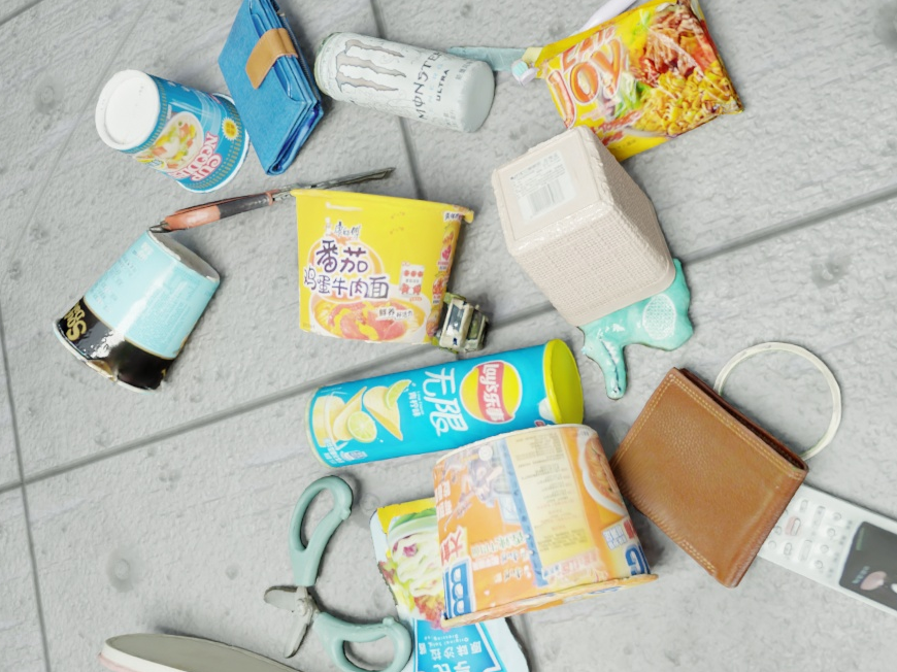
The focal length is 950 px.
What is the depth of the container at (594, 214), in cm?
66.9
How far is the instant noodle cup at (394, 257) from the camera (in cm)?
74.1
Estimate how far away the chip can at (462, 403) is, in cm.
73.4
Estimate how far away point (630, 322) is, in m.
0.68
